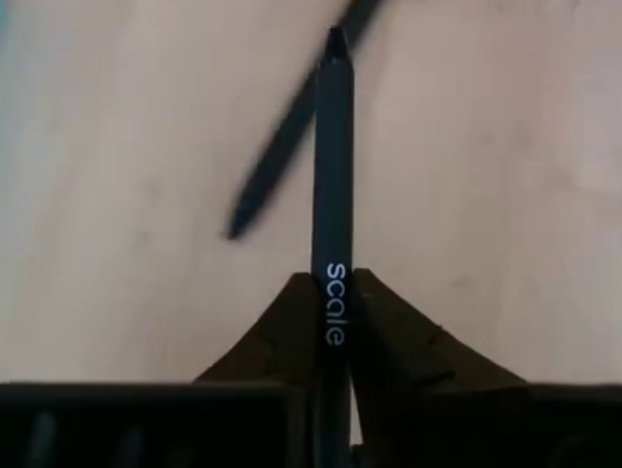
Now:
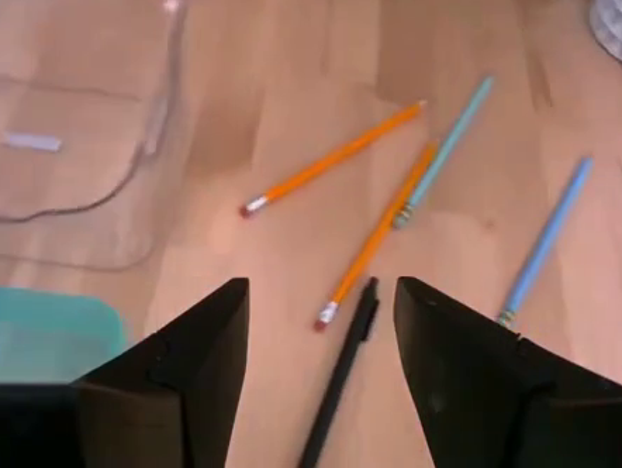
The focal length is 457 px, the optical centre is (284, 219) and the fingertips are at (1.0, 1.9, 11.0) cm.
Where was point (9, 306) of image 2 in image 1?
out of view
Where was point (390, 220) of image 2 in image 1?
out of view
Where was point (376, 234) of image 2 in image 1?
out of view
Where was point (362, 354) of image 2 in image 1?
[391, 8]
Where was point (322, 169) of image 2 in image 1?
out of view
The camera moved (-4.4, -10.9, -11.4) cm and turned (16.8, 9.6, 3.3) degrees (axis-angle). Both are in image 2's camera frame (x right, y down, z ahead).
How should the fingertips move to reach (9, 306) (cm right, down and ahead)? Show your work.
Match in image 1: out of view, so can't triangulate
Depth by eye ≈ 26.8 cm
Right of the camera ≈ -16.3 cm
Down from the camera ≈ 5.2 cm
From the fingertips = (right, down, depth) − fingertips = (-16.3, 5.2, 26.8) − (1.0, 1.9, 11.0) = (-17.3, 3.3, 15.8) cm
Would the fingertips close on that exact spot? no
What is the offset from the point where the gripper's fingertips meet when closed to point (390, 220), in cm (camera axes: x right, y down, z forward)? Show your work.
Match in image 1: out of view, so can't triangulate
Depth by eye ≈ 33.2 cm
Right of the camera = (x − centre x) × depth / focal length = (390 − 284) × 33.2 / 457 = 7.7 cm
Down from the camera = (y − centre y) × depth / focal length = (220 − 219) × 33.2 / 457 = 0.1 cm
From the fingertips = (right, down, depth) − fingertips = (7.7, 0.1, 33.2) − (1.0, 1.9, 11.0) = (6.7, -1.8, 22.2) cm
Would the fingertips close on that exact spot? no
